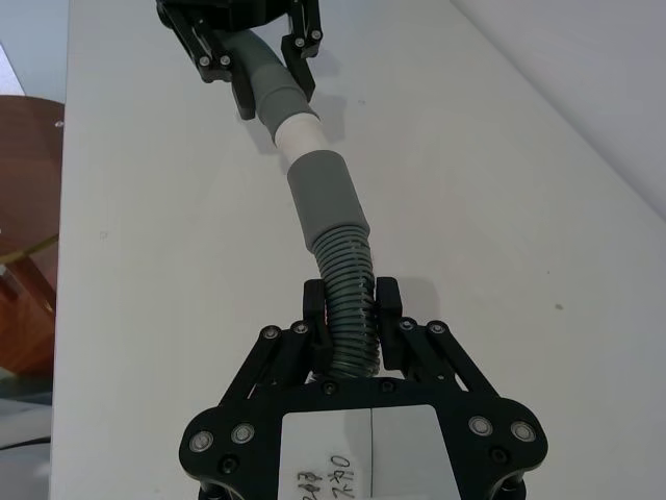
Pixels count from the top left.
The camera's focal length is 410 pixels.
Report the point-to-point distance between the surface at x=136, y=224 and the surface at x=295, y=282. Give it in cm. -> 12.5
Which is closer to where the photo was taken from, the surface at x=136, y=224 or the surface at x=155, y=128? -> surface at x=136, y=224
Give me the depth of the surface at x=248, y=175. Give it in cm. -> 32.4
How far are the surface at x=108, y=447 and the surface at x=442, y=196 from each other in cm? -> 27.2
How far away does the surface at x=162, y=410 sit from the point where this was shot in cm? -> 22.5
